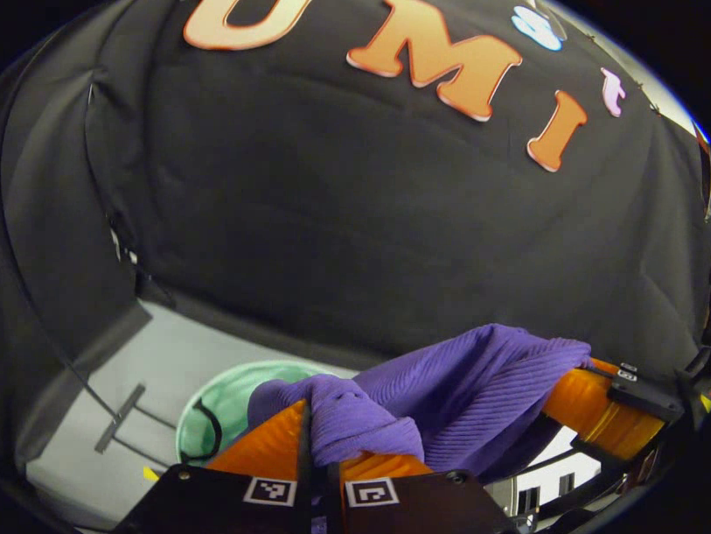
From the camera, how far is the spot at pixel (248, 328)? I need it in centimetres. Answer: 76.7 cm
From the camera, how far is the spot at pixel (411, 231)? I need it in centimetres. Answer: 68.9 cm
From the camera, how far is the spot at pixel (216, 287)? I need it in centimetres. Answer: 72.9 cm
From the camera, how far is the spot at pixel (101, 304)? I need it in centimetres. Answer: 51.5 cm
